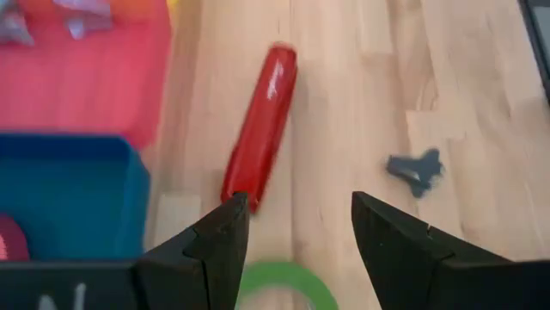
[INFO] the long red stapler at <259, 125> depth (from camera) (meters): 0.251
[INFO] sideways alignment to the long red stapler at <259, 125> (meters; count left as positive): +0.026
